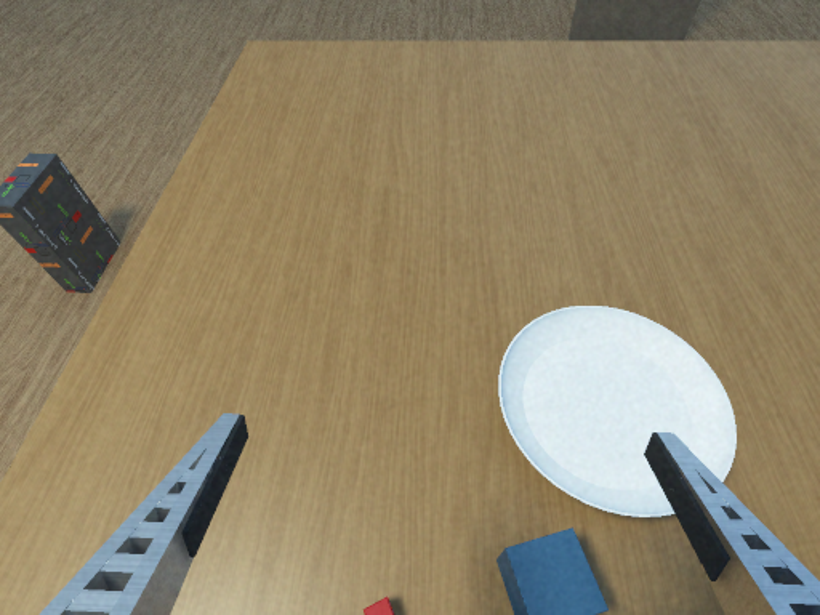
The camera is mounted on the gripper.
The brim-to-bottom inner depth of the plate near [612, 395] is 2 cm.
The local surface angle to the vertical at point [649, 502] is 51 deg.
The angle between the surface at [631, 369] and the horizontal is 0 deg.
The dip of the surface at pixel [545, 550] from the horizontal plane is 0 deg.
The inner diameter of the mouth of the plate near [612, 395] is 17 cm.
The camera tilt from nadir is 37 deg.
